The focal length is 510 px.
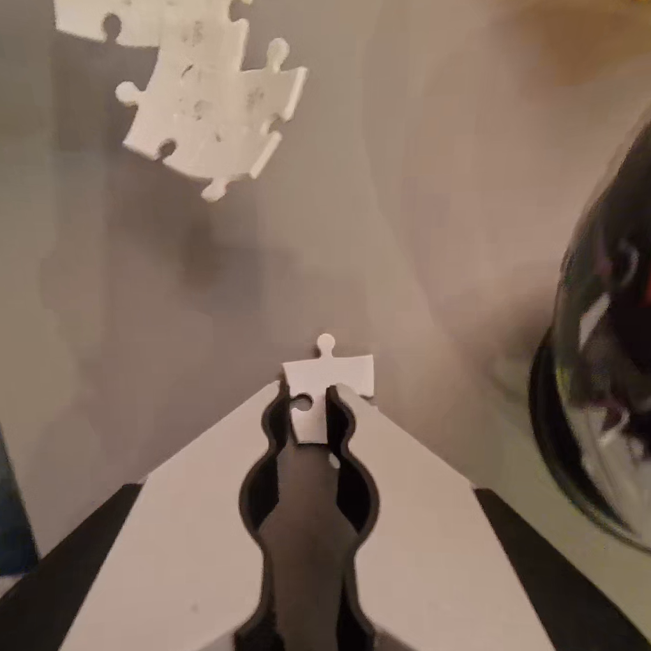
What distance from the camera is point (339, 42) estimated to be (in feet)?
0.661

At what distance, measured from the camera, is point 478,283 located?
16.8 cm

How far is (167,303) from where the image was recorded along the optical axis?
0.165m

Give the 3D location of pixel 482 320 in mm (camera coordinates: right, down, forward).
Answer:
(48, 1, 163)

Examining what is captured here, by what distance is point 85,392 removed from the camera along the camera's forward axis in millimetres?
153

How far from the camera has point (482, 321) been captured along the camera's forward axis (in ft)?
0.535

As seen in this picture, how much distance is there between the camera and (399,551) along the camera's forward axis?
76mm

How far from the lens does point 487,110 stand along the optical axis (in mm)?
191

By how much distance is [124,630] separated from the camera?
2.36 inches

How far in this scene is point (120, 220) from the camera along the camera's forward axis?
6.93 inches
